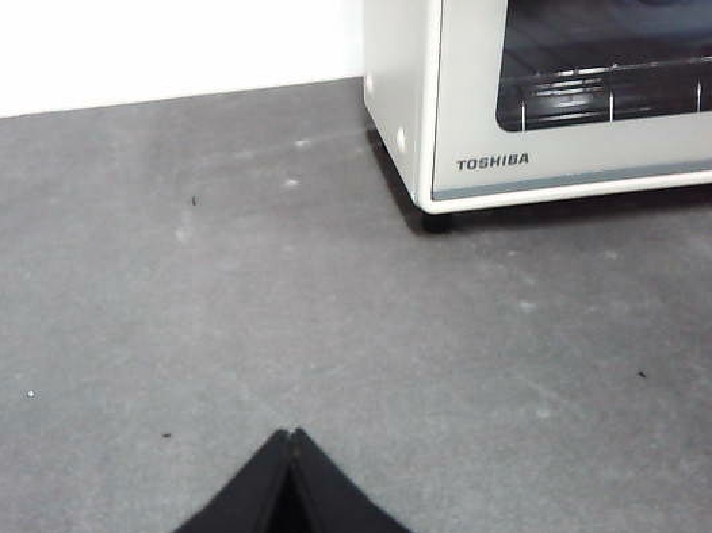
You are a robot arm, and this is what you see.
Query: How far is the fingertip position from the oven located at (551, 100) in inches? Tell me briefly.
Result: Close to 11.6 in.
